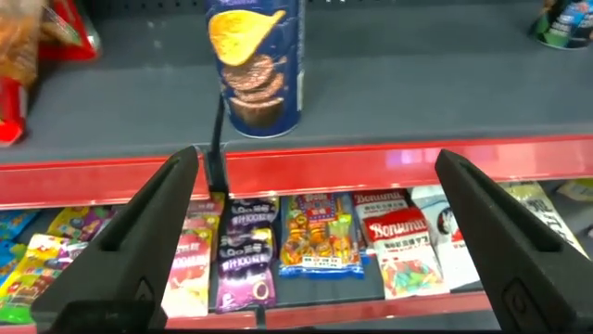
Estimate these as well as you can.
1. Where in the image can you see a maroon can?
no maroon can in view
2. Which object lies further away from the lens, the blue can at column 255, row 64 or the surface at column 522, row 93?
surface at column 522, row 93
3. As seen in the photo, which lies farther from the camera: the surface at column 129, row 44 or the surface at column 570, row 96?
surface at column 129, row 44
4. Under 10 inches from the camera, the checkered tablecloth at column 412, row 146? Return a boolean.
can't see any checkered tablecloth
